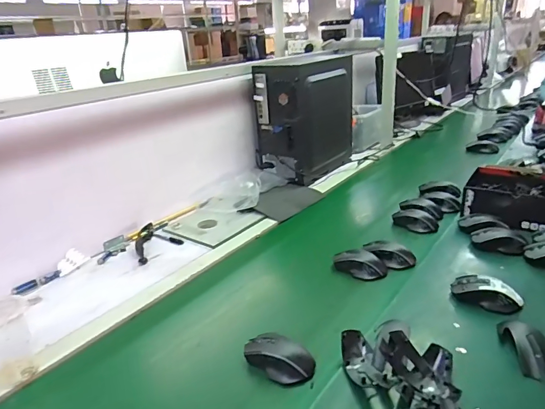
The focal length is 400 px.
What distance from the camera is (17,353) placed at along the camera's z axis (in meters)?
0.643

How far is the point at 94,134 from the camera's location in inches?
39.82

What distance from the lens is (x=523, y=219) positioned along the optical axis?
0.996 m

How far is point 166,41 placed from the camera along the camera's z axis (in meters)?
1.309

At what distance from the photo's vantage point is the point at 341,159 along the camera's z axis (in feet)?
4.935

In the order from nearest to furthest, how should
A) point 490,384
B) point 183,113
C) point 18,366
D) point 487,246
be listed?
1. point 490,384
2. point 18,366
3. point 487,246
4. point 183,113

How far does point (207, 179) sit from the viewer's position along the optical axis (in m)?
1.290

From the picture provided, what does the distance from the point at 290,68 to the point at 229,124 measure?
261mm

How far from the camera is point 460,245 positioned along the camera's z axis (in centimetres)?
94.6

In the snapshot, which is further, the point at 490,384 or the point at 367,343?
the point at 367,343

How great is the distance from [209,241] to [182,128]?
37.3cm

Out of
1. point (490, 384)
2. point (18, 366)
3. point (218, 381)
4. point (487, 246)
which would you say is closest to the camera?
point (490, 384)

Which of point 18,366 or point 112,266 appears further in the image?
point 112,266

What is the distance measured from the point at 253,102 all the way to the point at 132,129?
17.11 inches

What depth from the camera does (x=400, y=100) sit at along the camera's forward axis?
197.4 cm

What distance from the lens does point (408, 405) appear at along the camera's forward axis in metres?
0.553

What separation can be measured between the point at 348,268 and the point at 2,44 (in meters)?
0.988

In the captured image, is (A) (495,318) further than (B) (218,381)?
No

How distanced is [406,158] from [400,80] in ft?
1.135

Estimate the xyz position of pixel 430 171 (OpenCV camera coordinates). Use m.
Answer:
(0.655, -0.137, 1.678)

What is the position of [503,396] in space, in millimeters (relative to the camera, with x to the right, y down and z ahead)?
(323, 269, 567)

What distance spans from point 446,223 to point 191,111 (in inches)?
30.96

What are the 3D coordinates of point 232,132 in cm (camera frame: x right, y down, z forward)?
(-13.1, -23.8, 133.2)
